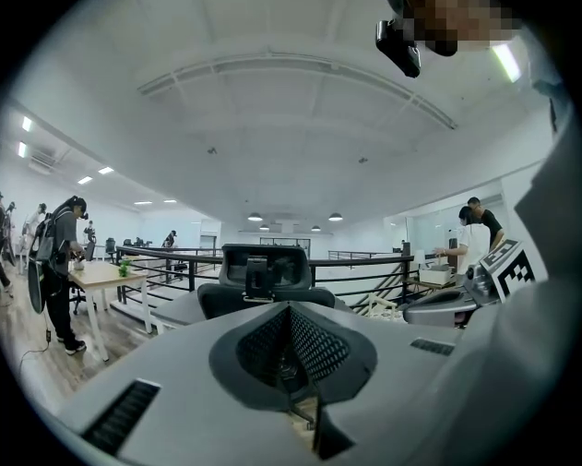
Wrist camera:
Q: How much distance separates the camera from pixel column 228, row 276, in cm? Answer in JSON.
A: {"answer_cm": 46.6}
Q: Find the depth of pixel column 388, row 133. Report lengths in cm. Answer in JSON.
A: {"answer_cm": 215.9}
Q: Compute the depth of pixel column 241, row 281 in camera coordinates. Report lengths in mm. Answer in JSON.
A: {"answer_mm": 455}
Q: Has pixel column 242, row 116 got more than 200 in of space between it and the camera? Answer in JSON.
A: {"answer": false}
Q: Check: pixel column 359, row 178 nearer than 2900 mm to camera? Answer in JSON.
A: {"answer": false}
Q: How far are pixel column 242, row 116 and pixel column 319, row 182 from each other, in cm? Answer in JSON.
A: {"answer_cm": 273.3}
